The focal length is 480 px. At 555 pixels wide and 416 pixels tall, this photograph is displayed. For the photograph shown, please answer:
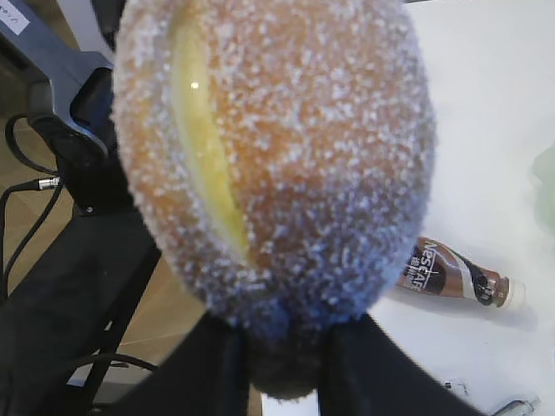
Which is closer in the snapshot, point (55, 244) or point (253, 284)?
point (253, 284)

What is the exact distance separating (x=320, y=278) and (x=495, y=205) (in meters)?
0.572

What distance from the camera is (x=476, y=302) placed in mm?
530

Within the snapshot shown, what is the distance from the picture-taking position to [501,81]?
71.1 cm

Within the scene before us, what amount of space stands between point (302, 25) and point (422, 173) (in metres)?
0.035

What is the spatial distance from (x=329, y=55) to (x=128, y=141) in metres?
0.040

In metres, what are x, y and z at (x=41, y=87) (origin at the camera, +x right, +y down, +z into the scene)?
(-0.222, -0.113, 0.455)

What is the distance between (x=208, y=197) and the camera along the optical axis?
3.46 inches

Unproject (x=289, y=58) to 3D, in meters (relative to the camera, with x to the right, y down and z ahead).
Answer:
(0.002, -0.026, 0.083)

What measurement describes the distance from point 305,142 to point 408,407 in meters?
0.044

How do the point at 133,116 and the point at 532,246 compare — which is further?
the point at 532,246

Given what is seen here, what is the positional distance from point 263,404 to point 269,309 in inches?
17.17

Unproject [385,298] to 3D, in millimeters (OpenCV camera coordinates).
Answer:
(120, 100, 540)

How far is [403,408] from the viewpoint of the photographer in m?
0.067

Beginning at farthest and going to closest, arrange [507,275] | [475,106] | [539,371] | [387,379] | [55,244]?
[475,106] > [55,244] > [507,275] > [539,371] > [387,379]

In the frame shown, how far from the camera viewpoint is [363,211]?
88 millimetres

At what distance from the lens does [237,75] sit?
0.276ft

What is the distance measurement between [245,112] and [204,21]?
0.73 inches

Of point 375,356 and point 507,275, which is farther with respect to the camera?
point 507,275

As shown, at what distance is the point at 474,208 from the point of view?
0.595 m

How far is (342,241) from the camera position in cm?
8.8

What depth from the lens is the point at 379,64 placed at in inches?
3.40

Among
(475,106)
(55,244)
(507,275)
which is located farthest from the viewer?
(475,106)
